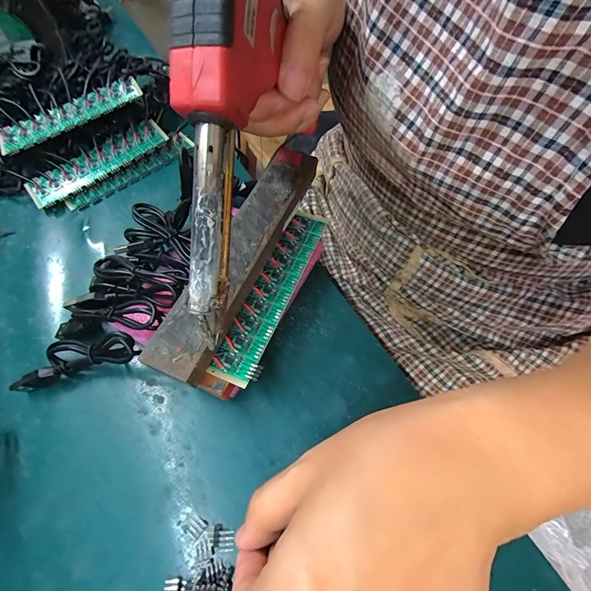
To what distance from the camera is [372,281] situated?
1.078ft

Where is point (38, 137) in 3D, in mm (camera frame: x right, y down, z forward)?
(-248, -152, 299)

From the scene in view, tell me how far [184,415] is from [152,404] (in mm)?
23

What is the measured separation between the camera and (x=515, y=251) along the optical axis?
246mm

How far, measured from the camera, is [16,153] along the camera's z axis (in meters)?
0.298

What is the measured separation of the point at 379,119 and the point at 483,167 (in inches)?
2.83

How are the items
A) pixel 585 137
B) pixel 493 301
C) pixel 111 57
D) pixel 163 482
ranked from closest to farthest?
pixel 585 137 → pixel 163 482 → pixel 493 301 → pixel 111 57

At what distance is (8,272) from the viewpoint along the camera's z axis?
0.267 m

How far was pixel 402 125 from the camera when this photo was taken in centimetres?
19.0

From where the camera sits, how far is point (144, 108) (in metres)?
0.332

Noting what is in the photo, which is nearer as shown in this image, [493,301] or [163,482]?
[163,482]

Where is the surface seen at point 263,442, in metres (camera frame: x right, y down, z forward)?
(-0.020, 0.092, 0.194)

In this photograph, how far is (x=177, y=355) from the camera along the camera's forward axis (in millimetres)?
169

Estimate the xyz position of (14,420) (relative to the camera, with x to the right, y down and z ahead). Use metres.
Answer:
(-0.189, 0.084, 0.208)

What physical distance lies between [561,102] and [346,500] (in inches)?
7.47

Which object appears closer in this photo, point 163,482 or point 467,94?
point 467,94

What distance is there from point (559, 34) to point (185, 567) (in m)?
0.296

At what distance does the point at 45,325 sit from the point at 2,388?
0.049 m

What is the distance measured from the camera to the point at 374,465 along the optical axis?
0.120 metres

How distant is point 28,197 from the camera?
310 mm

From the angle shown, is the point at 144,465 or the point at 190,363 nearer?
the point at 190,363

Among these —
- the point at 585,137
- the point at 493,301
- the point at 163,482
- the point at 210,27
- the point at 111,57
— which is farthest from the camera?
the point at 111,57
